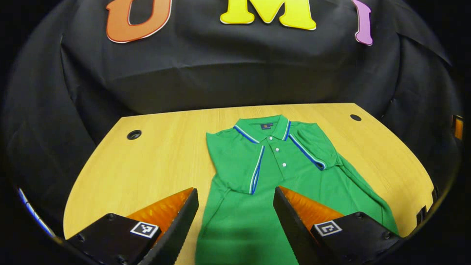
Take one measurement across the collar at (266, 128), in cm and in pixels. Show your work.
Real span ≈ 15.5 cm
Endpoints: (238, 132), (290, 126)
Span in pixels = √((290 − 238)² + (132 − 126)²) = 52 px
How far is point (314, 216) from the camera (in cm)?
8.4
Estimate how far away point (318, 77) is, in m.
0.538
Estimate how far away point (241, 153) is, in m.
0.346
